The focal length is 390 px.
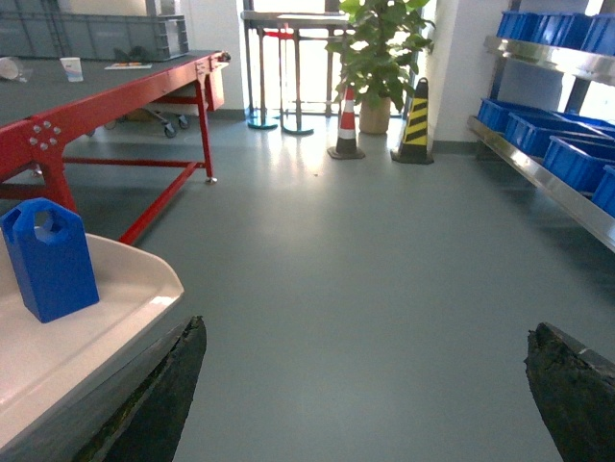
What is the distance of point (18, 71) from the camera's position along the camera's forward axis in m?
1.548

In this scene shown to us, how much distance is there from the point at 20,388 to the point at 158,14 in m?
2.394

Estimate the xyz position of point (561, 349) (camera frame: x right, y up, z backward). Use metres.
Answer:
(0.056, -0.025, -0.087)

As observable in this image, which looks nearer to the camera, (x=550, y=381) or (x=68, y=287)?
(x=550, y=381)

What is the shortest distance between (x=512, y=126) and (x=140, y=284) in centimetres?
270.4

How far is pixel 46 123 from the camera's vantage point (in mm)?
1102

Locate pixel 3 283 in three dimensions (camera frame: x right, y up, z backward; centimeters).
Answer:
(-26.5, -3.5, -32.6)

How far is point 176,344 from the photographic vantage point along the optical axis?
86 mm

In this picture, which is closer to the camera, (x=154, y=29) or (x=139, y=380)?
(x=139, y=380)

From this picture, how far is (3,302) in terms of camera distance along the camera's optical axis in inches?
12.76

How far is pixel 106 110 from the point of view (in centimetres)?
138.7

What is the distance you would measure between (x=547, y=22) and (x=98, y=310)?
2.582 m

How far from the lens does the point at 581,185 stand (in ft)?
5.961

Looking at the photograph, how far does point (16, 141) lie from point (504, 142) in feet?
8.480

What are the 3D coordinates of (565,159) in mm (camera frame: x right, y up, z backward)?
(1271, 417, -1923)

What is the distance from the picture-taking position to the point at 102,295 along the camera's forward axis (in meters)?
0.333

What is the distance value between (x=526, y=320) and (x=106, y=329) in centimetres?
167.2

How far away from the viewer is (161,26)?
2083 mm

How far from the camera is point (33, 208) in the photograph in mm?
291

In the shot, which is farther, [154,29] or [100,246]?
[154,29]

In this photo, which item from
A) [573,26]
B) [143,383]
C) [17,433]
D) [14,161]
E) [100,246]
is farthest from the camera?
[573,26]

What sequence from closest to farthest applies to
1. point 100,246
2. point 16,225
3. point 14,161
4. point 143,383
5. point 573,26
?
1. point 143,383
2. point 16,225
3. point 100,246
4. point 14,161
5. point 573,26
